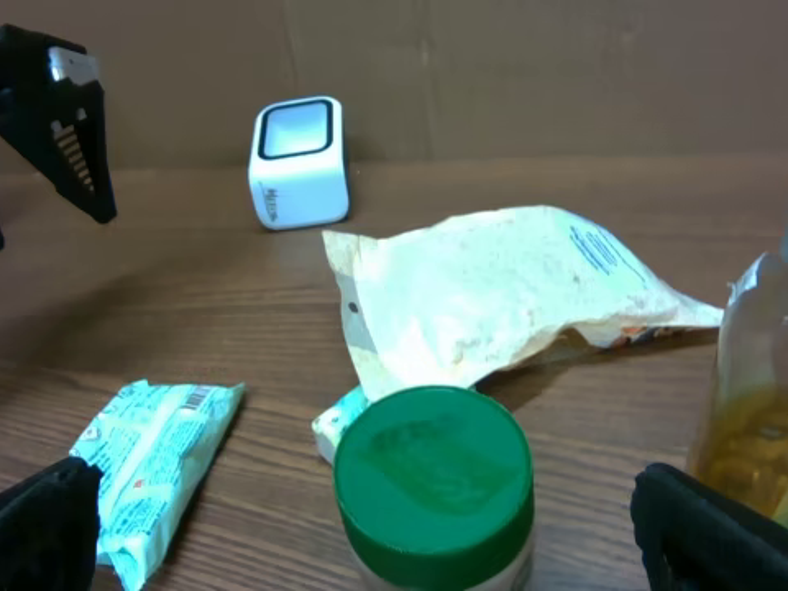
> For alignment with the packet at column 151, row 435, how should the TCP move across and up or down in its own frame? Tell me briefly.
Move the gripper 122 mm left and 116 mm down.
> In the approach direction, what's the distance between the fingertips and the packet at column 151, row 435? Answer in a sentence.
Counting only the direction the gripper points, the packet at column 151, row 435 is ahead of the jaw tips by 154 mm.
